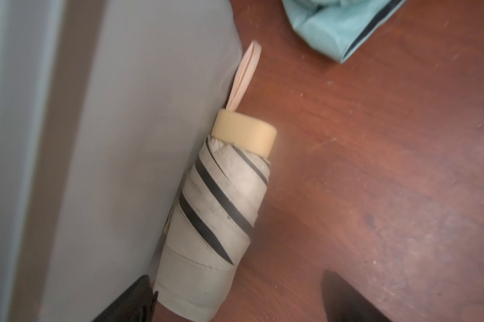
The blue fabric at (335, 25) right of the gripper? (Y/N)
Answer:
Y
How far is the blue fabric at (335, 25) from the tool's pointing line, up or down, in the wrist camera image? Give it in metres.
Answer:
0.113 metres up
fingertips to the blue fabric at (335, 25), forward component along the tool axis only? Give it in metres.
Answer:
approx. 0.085 metres
